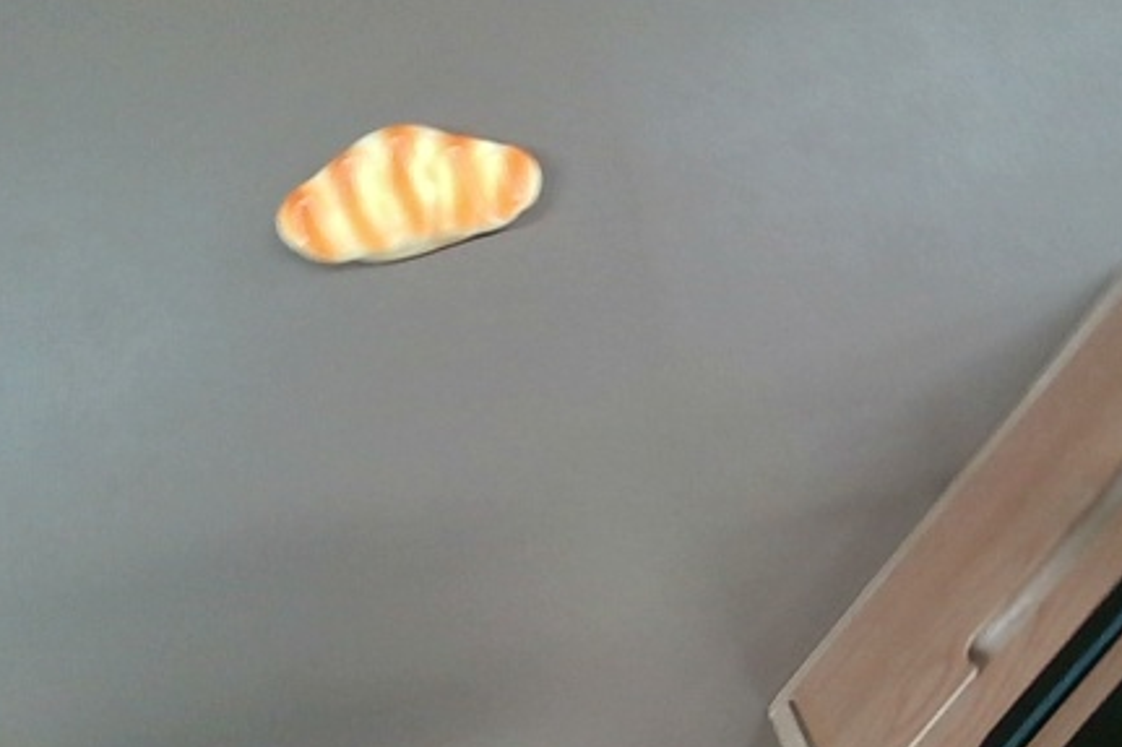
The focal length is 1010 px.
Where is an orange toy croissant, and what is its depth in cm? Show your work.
Pixel: (410, 191)
Opposite edges: (280, 230), (526, 151)
Size in pixels = √((526 − 280)² + (230 − 151)²) = 258 px
Physical size ≈ 13.5 cm
Distance = focal length × physical size ÷ size in pixels = 1010 × 13.5 ÷ 258 = 52.8 cm
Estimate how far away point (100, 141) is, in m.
0.532
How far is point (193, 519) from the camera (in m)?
0.574
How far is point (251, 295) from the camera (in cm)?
55.0
